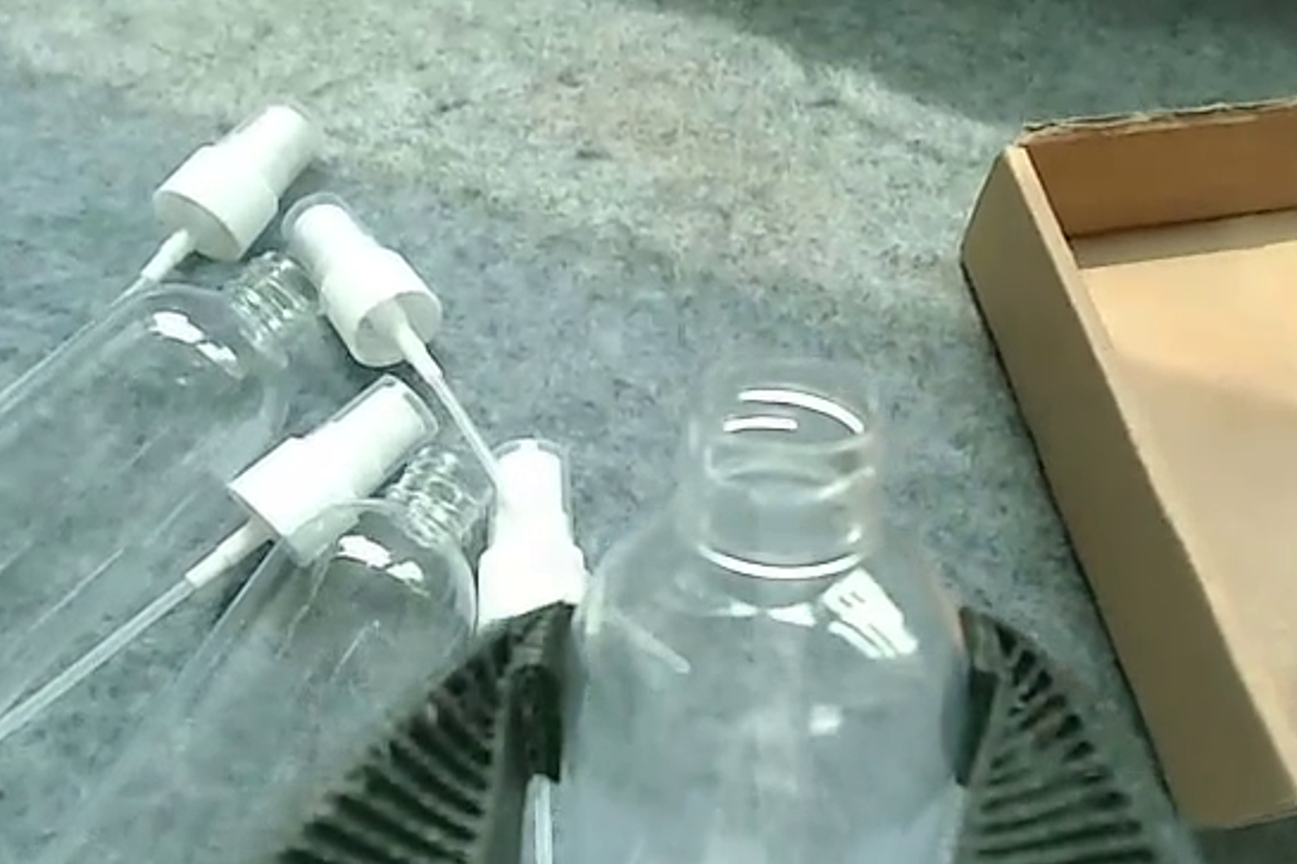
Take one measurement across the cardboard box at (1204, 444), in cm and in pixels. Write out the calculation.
Actual size ≈ 16.9 cm
Opposite edges: (1204, 108), (1204, 827)
Apparent size = 827 - 108 = 719 px
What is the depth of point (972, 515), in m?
0.25
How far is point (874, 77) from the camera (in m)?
0.32
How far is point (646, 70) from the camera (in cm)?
30.7
